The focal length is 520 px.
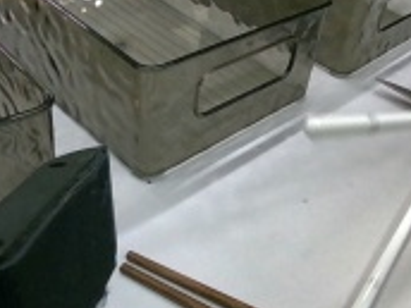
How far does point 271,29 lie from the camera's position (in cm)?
29.5

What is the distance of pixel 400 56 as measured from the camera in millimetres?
436

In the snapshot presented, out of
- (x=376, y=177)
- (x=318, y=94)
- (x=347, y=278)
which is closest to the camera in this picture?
(x=347, y=278)

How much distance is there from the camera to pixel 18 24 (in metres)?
0.34

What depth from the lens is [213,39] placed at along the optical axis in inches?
16.67

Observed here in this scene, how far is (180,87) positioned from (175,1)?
20.7cm

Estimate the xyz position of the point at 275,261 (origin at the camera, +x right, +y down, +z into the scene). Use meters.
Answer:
(0.037, 0.055, 0.266)

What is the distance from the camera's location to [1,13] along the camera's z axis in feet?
1.16

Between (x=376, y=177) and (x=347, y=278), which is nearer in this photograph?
(x=347, y=278)

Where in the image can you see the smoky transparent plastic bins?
[154, 32]

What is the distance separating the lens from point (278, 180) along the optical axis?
1.021 ft

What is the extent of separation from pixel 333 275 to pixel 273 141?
105mm

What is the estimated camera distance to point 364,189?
311 mm

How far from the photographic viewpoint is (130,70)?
256 mm

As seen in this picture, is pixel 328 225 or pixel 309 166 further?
pixel 309 166

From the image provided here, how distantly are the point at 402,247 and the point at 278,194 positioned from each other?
0.248 feet

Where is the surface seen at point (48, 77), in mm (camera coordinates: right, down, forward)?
(-96, -48, 336)

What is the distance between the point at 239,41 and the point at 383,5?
16.1 centimetres
